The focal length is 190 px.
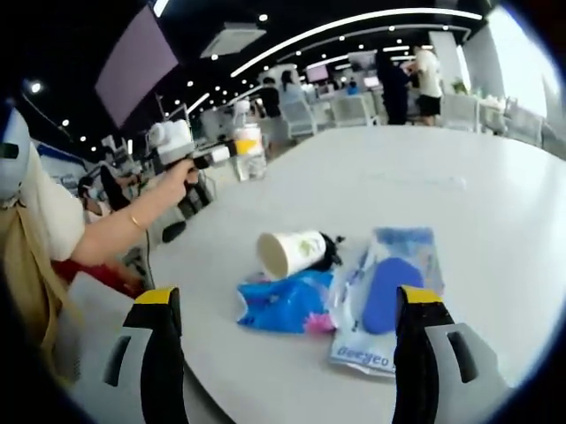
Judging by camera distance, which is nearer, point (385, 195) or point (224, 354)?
point (224, 354)

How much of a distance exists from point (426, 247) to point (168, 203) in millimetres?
412

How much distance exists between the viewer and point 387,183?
40.0 cm

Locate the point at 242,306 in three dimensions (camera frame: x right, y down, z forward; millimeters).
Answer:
(-66, 147, 251)

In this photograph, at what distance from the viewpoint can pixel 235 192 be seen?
2.132 ft

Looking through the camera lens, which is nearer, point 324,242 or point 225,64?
point 324,242

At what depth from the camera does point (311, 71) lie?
8.873 feet

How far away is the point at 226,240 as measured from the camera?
0.411m

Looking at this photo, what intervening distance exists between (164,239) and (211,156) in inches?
14.80

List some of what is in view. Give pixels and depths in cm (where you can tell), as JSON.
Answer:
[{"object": "worktop", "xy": [494, 222]}, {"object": "flat blue-printed pouch", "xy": [386, 295], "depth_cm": 18.6}, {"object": "paper cup", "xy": [290, 253], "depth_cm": 22.7}, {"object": "crumpled blue pack", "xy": [281, 303], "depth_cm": 20.5}]

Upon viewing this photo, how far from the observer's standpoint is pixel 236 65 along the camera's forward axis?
3.502 m

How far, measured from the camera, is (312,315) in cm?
18.4

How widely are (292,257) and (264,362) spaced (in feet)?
0.464

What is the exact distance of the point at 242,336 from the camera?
0.674 ft

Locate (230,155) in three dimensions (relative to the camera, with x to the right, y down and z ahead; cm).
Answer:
(-9.9, -9.3, 31.3)

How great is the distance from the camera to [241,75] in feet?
12.790

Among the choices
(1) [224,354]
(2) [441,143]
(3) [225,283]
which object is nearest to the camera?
(1) [224,354]

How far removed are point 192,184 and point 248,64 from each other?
485.0cm
